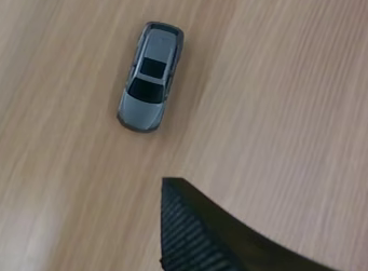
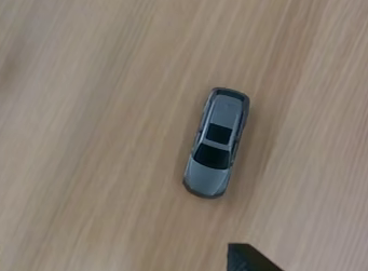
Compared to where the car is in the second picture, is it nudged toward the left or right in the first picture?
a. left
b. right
a.
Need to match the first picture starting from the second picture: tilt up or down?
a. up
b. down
b.
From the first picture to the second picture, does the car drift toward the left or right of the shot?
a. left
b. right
b.
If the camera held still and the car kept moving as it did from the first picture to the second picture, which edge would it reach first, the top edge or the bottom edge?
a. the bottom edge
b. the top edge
a.
